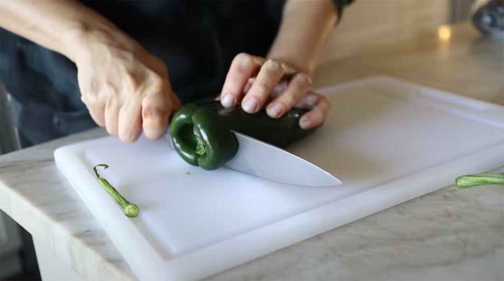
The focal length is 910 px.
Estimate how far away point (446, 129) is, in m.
1.064
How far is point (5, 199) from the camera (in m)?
0.992
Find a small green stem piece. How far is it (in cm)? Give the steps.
Location: (116, 195)
Edge pixels: (93, 167), (135, 216)
Apparent size = √((135 - 93)² + (216 - 167)²) = 65 px
True size ≈ 6.4 cm
Depth = focal length × true size / apparent size = 910 × 6.4 / 65 = 89.6 cm
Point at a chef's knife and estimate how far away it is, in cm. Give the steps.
Location: (275, 164)
Edge pixels: (166, 133), (340, 182)
Apparent size = √((340 - 166)² + (182 - 133)²) = 181 px
True size ≈ 18.5 cm
Depth = focal length × true size / apparent size = 910 × 18.5 / 181 = 93.0 cm
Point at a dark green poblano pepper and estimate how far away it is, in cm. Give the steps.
Location: (202, 137)
Edge pixels: (175, 113), (228, 160)
Apparent size = √((228 - 175)² + (160 - 113)²) = 71 px
True size ≈ 7.4 cm
Depth = focal length × true size / apparent size = 910 × 7.4 / 71 = 94.8 cm
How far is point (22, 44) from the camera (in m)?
1.221
